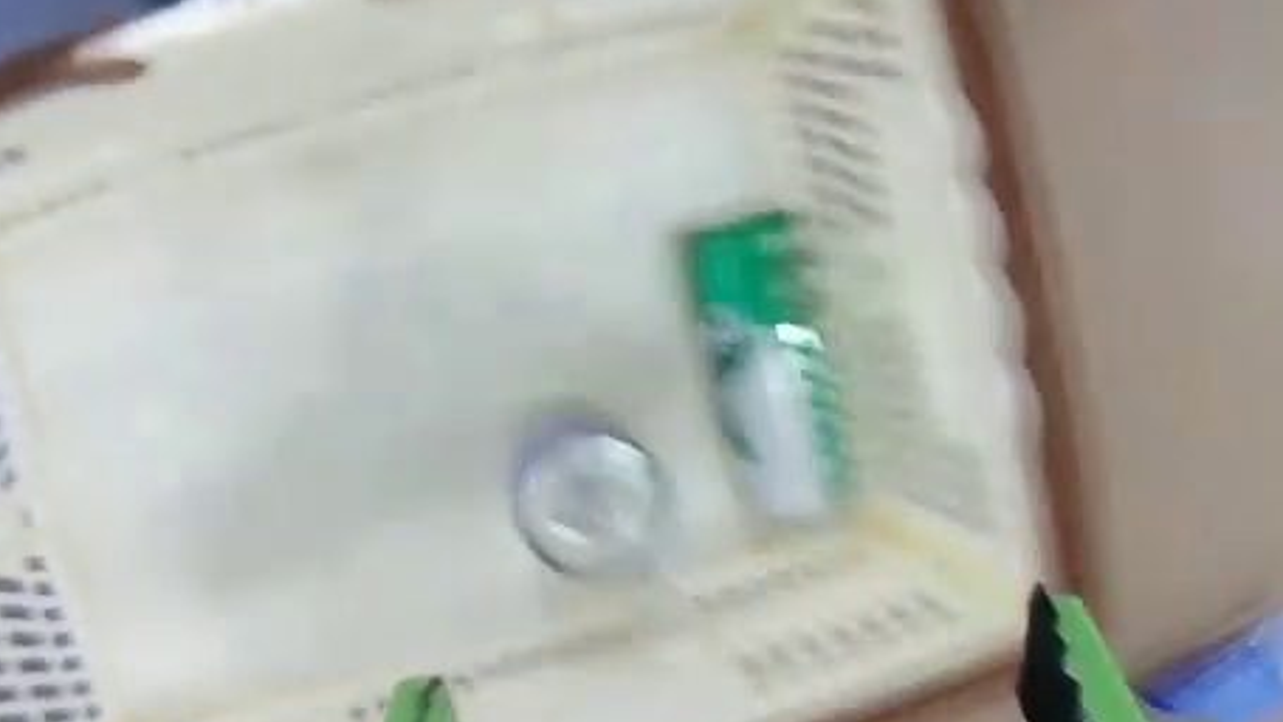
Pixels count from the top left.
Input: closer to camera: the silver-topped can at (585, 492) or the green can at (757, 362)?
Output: the silver-topped can
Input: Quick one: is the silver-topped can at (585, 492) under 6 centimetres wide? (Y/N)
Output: Y
